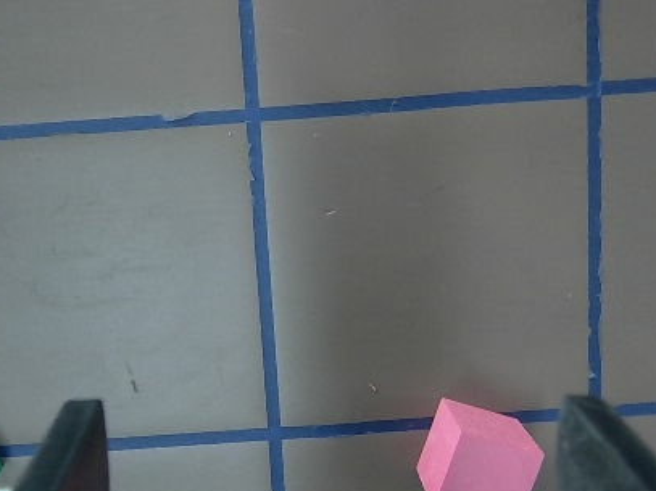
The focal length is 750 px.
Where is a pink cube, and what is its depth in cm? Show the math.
Location: (481, 461)
Edges: (423, 447), (532, 483)
Size in pixels = sqrt((532 - 423)^2 + (483 - 447)^2) = 115 px
Real size ≈ 7.9 cm
Depth = focal length * real size / size in pixels = 750 * 7.9 / 115 = 51.5 cm
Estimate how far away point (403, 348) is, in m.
0.554
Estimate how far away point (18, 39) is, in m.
0.521
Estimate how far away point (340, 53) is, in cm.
52.1
